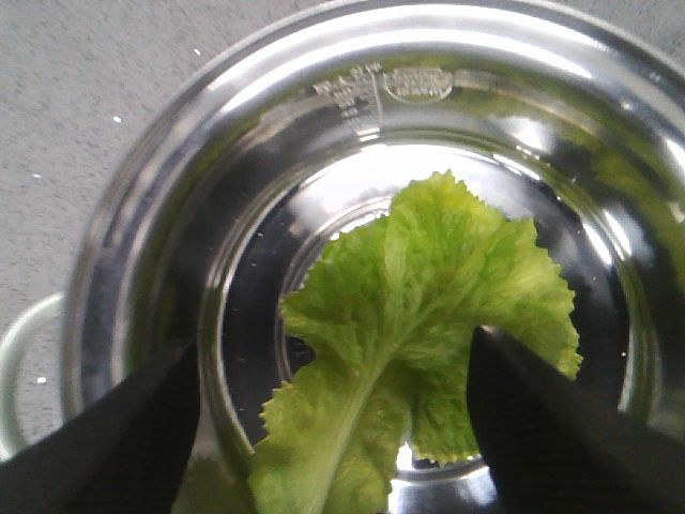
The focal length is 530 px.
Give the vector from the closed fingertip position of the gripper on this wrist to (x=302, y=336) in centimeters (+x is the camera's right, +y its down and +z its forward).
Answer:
(-1.4, 1.8, 12.7)

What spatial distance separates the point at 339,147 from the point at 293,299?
7.5 centimetres

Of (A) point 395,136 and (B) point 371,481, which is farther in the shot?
(A) point 395,136

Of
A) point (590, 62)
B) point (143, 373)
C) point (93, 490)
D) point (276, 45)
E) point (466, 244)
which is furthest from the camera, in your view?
point (466, 244)

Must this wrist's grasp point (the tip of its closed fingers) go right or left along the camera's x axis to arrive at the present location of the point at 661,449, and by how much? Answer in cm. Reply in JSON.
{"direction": "right", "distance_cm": 4.5}

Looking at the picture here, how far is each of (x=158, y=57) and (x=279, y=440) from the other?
0.283 m

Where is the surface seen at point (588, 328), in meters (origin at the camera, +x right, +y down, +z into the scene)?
(0.111, 0.041, 0.229)

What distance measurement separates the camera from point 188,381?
110 millimetres

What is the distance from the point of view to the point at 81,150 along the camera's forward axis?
368mm

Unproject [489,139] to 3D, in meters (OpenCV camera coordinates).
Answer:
(0.074, -0.044, 0.246)

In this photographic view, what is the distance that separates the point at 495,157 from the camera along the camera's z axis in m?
0.254

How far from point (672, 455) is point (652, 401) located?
203 millimetres

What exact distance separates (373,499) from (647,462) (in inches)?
6.53

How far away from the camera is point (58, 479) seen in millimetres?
65

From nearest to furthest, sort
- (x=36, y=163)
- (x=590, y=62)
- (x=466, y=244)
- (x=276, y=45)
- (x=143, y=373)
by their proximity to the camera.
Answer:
(x=143, y=373)
(x=590, y=62)
(x=276, y=45)
(x=466, y=244)
(x=36, y=163)

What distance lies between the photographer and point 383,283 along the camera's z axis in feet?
0.788

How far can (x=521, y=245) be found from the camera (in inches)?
9.52

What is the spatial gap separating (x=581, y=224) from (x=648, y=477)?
17.1cm

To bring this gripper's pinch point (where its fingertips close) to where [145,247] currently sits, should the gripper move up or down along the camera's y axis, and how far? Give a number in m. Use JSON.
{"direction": "up", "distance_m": 0.025}

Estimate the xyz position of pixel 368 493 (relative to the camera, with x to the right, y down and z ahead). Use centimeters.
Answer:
(1.5, 10.4, 21.3)

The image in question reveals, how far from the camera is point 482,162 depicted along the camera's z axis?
25.7 centimetres

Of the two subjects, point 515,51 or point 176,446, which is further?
point 515,51

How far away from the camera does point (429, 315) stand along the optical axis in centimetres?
23.8

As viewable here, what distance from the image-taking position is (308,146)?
0.786 ft

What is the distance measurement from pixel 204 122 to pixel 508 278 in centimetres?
15.0

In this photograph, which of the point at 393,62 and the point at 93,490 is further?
the point at 393,62

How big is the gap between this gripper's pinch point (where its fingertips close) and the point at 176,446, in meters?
0.037
